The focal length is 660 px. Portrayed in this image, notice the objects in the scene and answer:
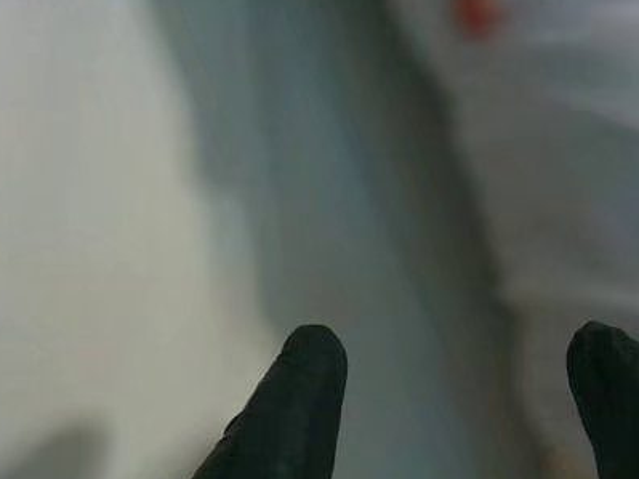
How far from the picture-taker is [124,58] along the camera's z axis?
233 mm

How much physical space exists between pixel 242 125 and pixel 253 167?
0.62 inches

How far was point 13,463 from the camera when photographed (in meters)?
0.176

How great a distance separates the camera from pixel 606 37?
14.3 cm

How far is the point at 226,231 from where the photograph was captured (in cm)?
22.3

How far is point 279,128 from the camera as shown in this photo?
23.9cm

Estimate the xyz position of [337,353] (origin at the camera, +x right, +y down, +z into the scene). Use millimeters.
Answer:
(3, 17, 97)

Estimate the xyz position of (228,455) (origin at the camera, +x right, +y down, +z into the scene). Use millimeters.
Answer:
(-10, 24, 73)

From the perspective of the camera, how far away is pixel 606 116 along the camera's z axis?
0.142 meters

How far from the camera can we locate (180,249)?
0.710 ft

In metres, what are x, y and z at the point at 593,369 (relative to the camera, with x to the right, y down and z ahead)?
(0.040, 0.019, 0.091)

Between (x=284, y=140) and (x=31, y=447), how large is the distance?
4.99 inches

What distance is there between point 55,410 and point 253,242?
0.079 meters

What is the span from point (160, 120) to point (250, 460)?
177mm

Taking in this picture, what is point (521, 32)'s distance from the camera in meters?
0.162

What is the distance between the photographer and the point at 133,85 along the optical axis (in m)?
0.231
